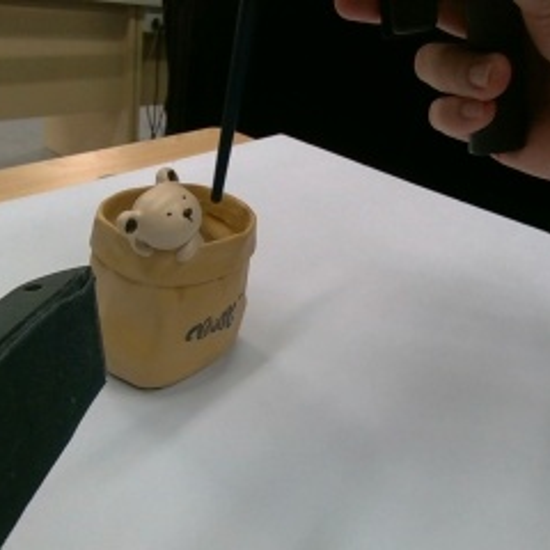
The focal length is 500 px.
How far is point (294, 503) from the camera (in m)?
0.205
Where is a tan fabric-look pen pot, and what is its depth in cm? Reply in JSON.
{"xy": [168, 301], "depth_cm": 21.7}
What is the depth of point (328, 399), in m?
0.260
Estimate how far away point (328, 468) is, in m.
0.223
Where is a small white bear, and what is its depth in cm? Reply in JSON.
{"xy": [159, 223], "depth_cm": 19.1}
